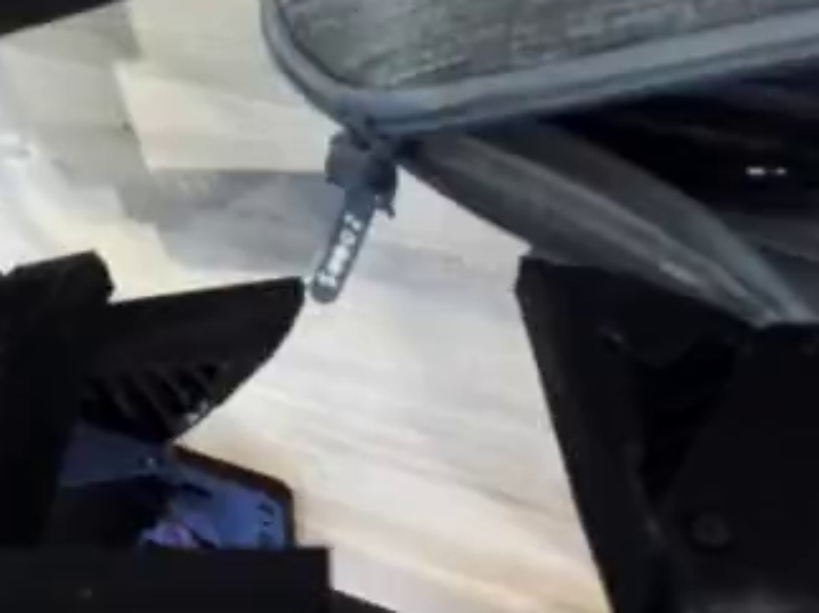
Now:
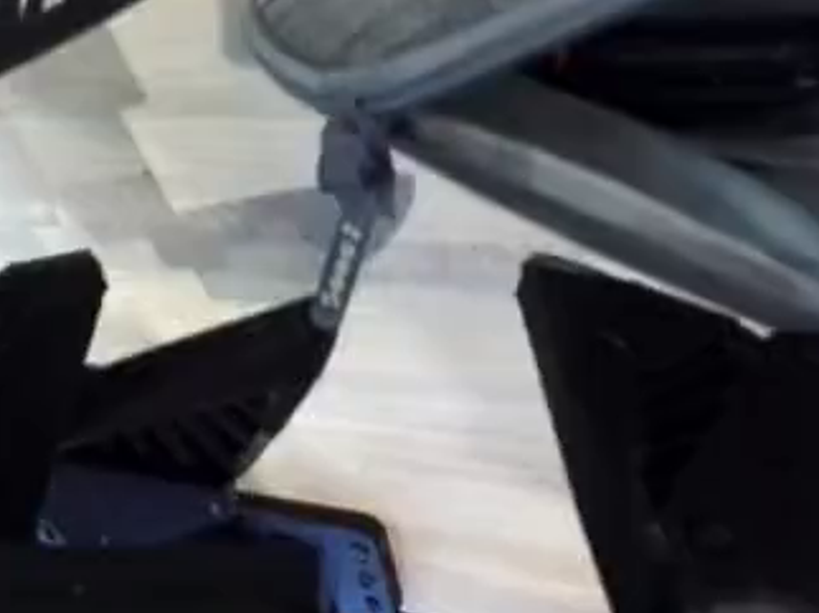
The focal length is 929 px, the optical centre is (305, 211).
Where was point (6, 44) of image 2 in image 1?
[34, 2]
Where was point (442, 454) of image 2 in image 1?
[362, 437]
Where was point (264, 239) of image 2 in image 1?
[232, 210]
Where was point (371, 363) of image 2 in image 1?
[311, 346]
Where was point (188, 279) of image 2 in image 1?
[149, 235]
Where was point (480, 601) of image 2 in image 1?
[370, 576]
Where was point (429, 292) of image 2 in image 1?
[380, 287]
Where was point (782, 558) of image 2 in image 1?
on the gripper
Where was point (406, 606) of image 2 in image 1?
hidden
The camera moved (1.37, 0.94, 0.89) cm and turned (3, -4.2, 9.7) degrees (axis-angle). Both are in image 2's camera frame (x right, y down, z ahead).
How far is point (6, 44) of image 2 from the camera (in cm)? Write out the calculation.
In image 1: (34, 2)
Lens distortion: small
With the camera's turn undone = (34, 2) rotated by (-3, 4.2, -9.7) degrees = (82, 97)
Shift in x = 82 − 6 = 76 px
Pixels from centre = 82 − 305 = -223 px
Depth = (focal length × move right − pixels from centre × move ahead) ÷ shift = (929 × 1.37 − (-223) × 0.89) ÷ 76 = (1272.73 − (-198.47)) ÷ 76 = 1471.2 ÷ 76 = 19.4 cm
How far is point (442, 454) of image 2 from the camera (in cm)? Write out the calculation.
In image 1: (362, 437)
Lens distortion: small
With the camera's turn undone = (362, 437) rotated by (-3, 4.2, -9.7) degrees = (474, 472)
Shift in x = 474 − 442 = 32 px
Pixels from centre = 474 − 305 = 169 px
Depth = (focal length × move right − pixels from centre × move ahead) ÷ shift = (929 × 1.37 − 169 × 0.89) ÷ 32 = (1272.73 − 150.41) ÷ 32 = 1122.32 ÷ 32 = 35.1 cm
